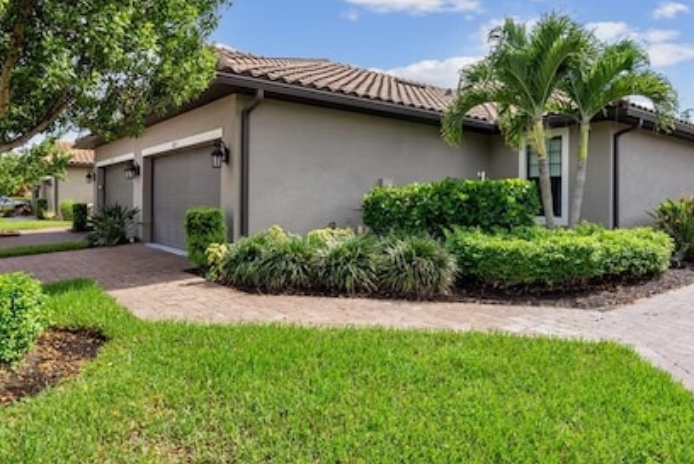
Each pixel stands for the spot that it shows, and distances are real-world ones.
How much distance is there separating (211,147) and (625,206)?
10.2 meters

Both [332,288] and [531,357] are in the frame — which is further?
[332,288]

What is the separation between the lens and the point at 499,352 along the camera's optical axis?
500 cm

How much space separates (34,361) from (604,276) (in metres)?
8.13

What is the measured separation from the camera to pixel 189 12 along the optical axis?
5453mm

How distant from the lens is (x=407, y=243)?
26.5 feet

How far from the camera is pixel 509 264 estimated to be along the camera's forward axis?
777cm

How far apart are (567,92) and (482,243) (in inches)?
157

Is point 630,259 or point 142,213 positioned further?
point 142,213

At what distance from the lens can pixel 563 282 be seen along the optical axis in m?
8.02

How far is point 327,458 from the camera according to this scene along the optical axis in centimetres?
313

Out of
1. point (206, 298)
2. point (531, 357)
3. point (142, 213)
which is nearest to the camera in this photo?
point (531, 357)

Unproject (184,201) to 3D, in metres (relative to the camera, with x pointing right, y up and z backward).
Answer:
(-4.29, 0.85, -13.43)

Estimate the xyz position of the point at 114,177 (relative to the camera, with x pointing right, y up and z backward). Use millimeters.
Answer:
(-8554, 2069, -18779)

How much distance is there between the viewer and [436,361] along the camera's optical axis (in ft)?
15.6

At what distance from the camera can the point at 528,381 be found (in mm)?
4260

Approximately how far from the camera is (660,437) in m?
3.29

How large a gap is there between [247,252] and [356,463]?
6.03 m

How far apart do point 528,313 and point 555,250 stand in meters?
1.44

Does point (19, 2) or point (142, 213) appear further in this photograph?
point (142, 213)

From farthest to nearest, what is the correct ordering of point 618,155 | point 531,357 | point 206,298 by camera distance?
point 618,155 → point 206,298 → point 531,357

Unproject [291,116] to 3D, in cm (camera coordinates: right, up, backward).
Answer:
(-113, 243, -1027)

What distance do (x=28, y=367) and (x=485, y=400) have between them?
4073 mm
